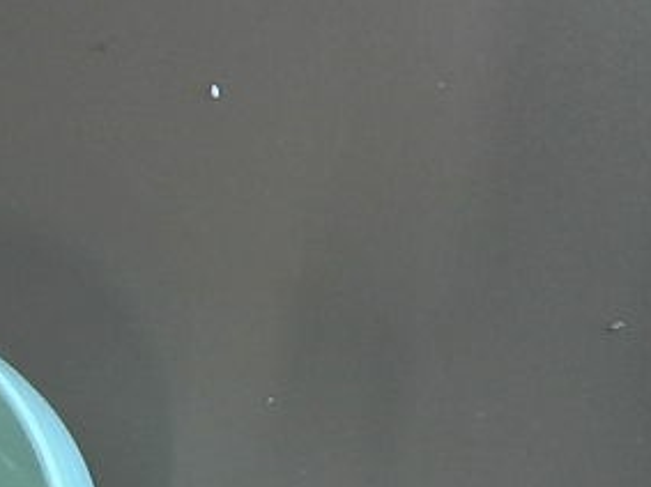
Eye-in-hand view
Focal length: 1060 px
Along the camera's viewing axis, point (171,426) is 0.287m out.
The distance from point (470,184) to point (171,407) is 0.099m.
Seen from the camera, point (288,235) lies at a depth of 0.288m.
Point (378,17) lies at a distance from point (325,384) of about 0.100m.
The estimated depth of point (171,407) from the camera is 0.288m.
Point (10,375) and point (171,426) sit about 0.048m from each other.
